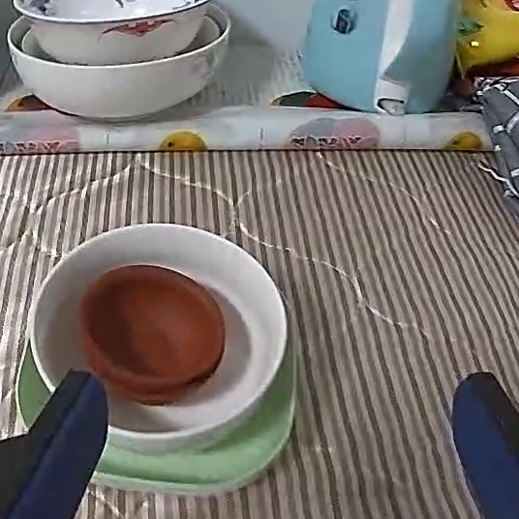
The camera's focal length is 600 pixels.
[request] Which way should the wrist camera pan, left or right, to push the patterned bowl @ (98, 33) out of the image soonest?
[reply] Right.
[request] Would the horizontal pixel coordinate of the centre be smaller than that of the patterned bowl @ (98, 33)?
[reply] No.
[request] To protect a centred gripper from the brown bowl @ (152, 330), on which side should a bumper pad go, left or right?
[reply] Left.
